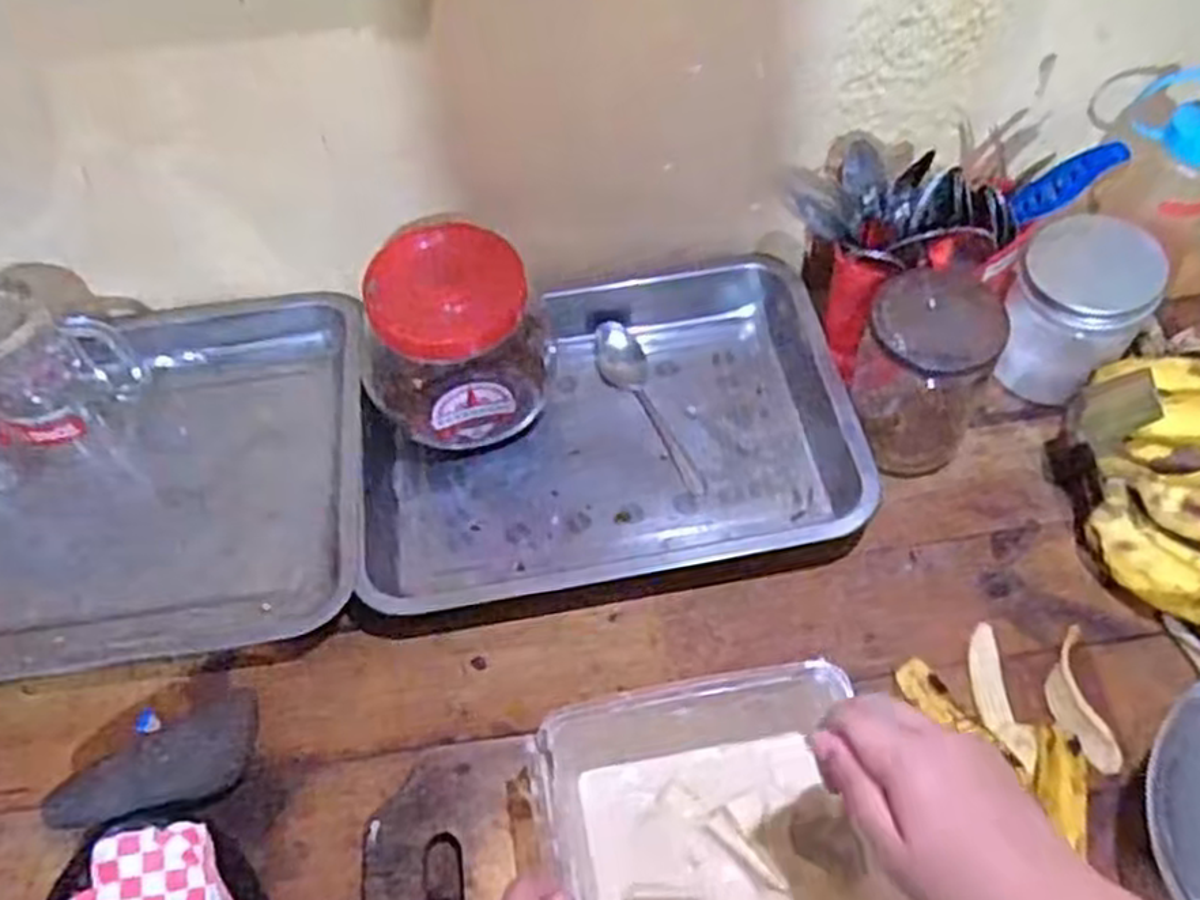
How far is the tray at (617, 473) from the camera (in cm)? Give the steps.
Edges: (362, 490), (852, 404)
Physical span ≈ 35.9 cm
Apparent span = √((852 - 362)² + (490 - 404)²) = 497 px
Focal length ≈ 970 px
Distance = focal length · physical span / apparent span = 970 · 35.9 / 497 = 70.1 cm
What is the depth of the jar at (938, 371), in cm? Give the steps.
Edges: (973, 270), (881, 471)
Physical span ≈ 14.6 cm
Apparent span = √((973 - 881)² + (471 - 270)²) = 221 px
Distance = focal length · physical span / apparent span = 970 · 14.6 / 221 = 64.1 cm
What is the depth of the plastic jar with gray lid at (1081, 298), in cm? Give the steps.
Edges: (1124, 219), (1031, 403)
Physical span ≈ 14.5 cm
Apparent span = √((1124 - 1031)² + (403 - 219)²) = 206 px
Distance = focal length · physical span / apparent span = 970 · 14.5 / 206 = 68.3 cm
